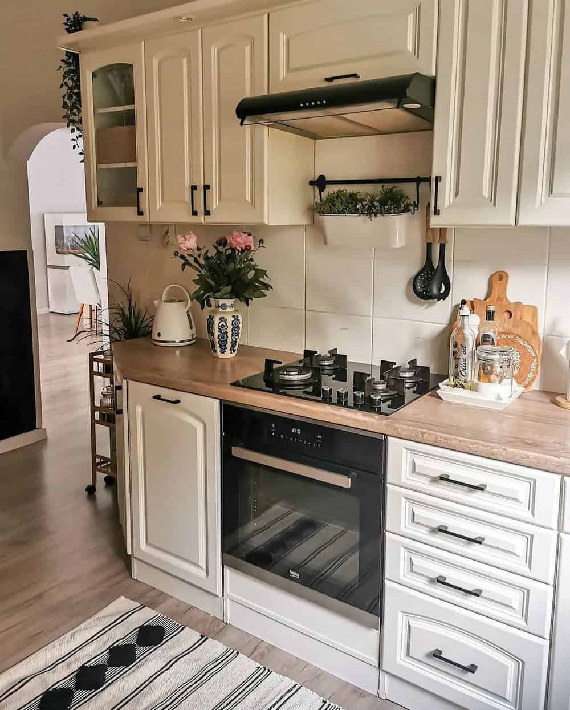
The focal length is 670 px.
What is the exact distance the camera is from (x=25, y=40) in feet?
12.5

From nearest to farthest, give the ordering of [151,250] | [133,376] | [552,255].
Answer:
[552,255]
[133,376]
[151,250]

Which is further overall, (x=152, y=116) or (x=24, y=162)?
(x=24, y=162)

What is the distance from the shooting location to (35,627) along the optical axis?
2477 mm

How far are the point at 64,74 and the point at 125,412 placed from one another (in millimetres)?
1612

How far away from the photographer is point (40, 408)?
4.39 m

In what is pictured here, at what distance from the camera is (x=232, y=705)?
211 cm

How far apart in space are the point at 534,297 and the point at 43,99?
9.96 ft

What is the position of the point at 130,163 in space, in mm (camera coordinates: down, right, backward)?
(-806, -652, -2826)

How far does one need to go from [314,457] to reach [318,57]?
1282 mm

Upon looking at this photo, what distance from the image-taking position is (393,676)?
6.84 ft

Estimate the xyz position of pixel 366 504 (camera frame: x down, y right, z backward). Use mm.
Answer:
(444, 243, -1998)

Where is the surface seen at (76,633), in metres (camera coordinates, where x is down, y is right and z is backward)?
(1.01, -0.75, -2.43)

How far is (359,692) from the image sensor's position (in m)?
2.15

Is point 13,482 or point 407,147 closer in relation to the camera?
point 407,147

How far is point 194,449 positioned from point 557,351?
50.4 inches

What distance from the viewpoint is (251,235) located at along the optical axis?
9.15 feet

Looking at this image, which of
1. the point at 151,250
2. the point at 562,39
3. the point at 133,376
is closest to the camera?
the point at 562,39

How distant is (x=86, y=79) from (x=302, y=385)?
1.68m

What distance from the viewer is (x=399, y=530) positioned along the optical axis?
195 centimetres

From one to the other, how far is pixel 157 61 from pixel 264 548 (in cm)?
189

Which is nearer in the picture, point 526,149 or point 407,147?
point 526,149

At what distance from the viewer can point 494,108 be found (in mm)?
1906
